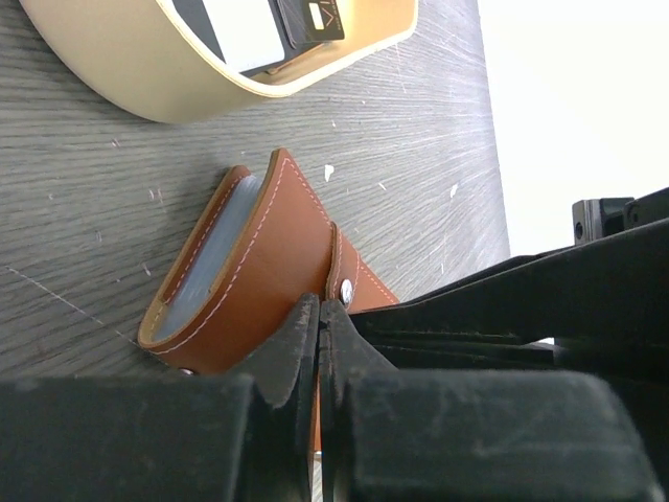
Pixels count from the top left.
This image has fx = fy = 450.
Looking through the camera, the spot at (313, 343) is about 10.1 centimeters away.
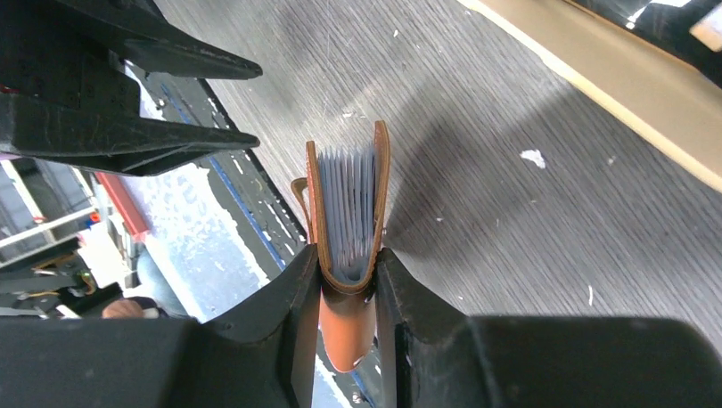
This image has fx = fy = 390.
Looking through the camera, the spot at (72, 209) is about 335.9 centimeters away.
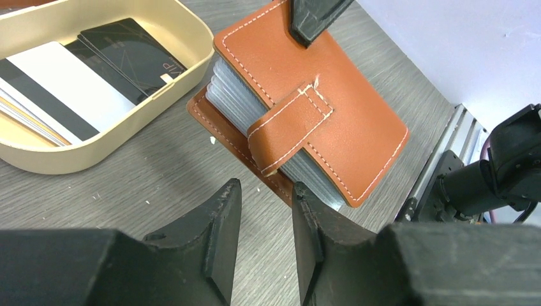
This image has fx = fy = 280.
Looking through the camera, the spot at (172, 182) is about 22.0 centimeters away.
